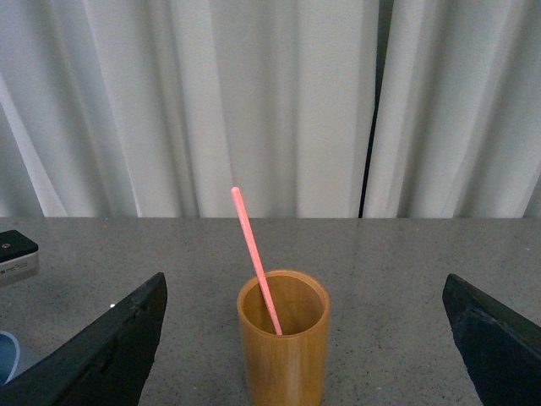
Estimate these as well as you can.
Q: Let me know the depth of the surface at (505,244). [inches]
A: About 22.7 in.
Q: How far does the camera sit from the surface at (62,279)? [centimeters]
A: About 52.6 cm.
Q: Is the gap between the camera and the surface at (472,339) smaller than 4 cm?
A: No.
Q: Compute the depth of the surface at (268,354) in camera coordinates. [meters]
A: About 0.274 m.
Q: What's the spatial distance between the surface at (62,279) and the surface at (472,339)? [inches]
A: About 23.1 in.
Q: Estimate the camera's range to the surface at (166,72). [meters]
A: About 0.563 m.
